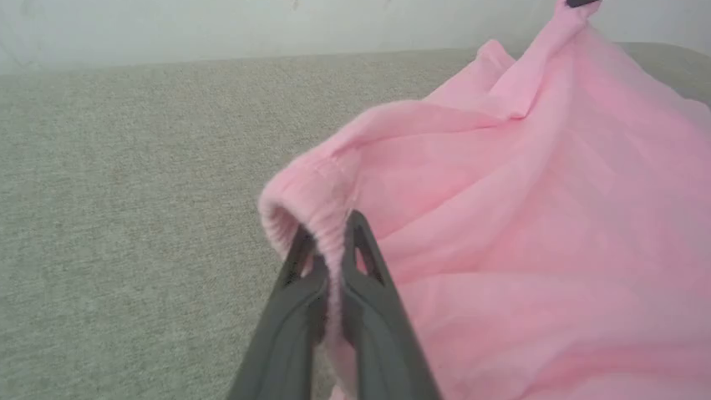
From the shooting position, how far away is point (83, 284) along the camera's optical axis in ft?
0.45

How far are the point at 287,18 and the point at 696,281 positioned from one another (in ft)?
1.27

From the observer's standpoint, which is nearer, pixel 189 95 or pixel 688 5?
pixel 189 95

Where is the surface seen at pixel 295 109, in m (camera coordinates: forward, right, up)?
(0.220, -0.033, 0.049)

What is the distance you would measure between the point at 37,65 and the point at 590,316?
0.45m

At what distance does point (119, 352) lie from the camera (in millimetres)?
125

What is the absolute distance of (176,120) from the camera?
0.20 meters

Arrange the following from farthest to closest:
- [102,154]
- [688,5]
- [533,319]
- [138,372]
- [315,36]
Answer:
[688,5], [315,36], [102,154], [533,319], [138,372]

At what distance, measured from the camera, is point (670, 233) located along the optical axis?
0.625 ft

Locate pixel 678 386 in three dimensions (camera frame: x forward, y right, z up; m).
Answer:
(0.139, 0.107, -0.062)

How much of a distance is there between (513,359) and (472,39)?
47.6 cm

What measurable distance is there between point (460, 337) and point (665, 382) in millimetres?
70

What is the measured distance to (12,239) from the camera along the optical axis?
14.6cm

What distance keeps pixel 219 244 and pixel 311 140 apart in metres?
0.07

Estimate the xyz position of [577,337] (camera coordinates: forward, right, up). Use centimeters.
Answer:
(14.1, 7.4, -4.6)

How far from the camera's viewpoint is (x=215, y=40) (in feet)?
1.30

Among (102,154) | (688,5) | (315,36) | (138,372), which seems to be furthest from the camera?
(688,5)

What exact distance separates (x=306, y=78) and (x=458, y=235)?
137 mm

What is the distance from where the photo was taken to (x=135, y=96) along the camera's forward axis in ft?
0.70

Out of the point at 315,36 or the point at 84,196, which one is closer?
the point at 84,196

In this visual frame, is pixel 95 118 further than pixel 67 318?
Yes

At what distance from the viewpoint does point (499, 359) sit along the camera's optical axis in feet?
0.44

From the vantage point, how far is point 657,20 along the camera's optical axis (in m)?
0.64
